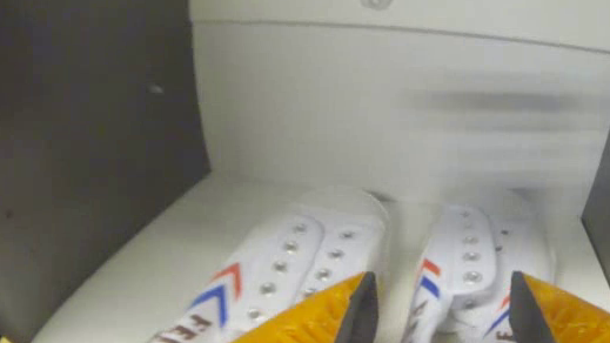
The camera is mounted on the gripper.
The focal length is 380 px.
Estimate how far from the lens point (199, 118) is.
I'd say 0.352 meters.

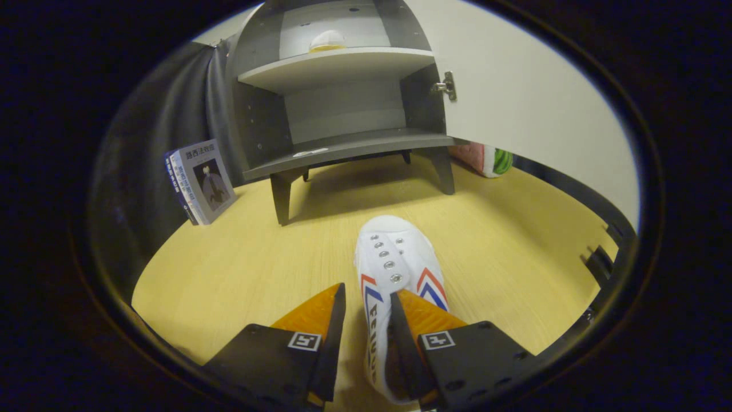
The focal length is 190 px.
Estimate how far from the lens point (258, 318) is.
I'd say 0.158 meters.

